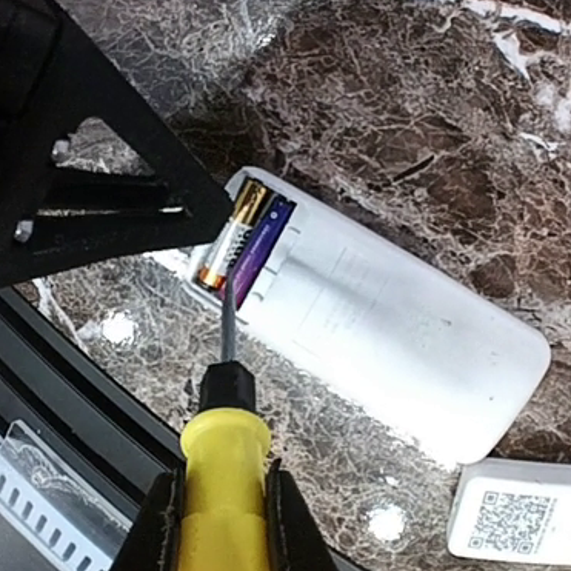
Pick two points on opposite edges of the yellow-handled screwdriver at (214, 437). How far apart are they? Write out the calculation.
Real size ≈ 1.8 cm
Opposite edges: (182, 437), (270, 437)
Size in pixels = 270 - 182 = 88 px
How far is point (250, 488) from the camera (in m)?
0.08
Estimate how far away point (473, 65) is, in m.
0.17
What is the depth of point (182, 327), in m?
0.21
